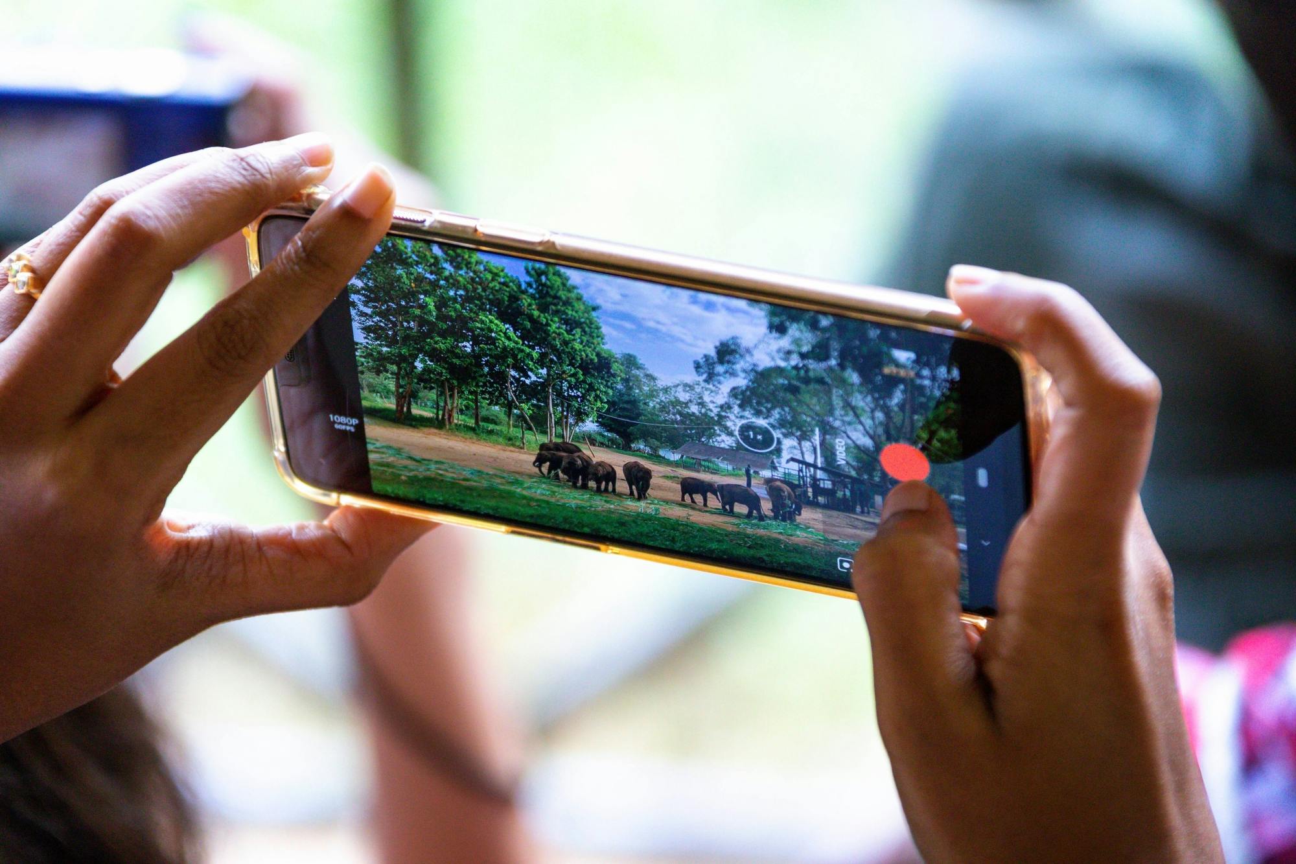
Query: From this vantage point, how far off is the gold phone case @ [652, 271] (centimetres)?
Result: 20.6 centimetres
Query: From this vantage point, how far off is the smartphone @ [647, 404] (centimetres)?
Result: 21.8 centimetres
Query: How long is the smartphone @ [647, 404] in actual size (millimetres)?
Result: 151 millimetres
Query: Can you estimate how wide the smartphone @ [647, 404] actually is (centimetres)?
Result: 6.0 centimetres
